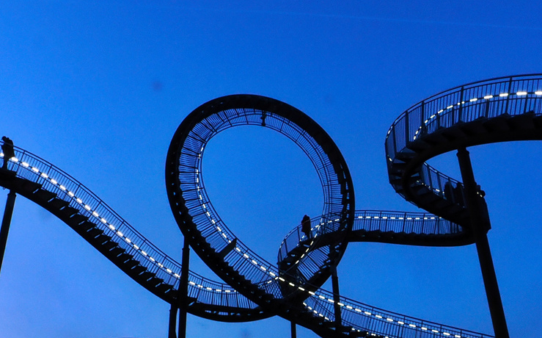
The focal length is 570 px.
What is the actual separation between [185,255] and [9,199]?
7.38 metres

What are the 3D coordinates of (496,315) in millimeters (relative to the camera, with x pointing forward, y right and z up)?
(17493, 6969, -4572)

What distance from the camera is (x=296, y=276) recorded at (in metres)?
24.1

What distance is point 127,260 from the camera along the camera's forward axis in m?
23.8

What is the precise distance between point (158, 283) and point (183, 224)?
2.69m

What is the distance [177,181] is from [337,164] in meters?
7.12

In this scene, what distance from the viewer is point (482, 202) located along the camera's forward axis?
22.2 metres

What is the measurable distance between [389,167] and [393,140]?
959mm

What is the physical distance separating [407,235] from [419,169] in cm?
554

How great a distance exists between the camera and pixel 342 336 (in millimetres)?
21962

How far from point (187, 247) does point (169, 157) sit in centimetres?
382

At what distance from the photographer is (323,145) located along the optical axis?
26.0 meters

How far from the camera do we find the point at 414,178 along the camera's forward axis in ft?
69.4

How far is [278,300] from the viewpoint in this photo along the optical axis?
22.7m

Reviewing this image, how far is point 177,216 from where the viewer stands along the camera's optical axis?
78.4ft

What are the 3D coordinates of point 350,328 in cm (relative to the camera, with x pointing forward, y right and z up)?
(2165, 306, -620)

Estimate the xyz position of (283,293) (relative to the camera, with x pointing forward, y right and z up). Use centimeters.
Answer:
(2302, 49, -513)

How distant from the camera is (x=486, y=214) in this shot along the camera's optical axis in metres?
21.7
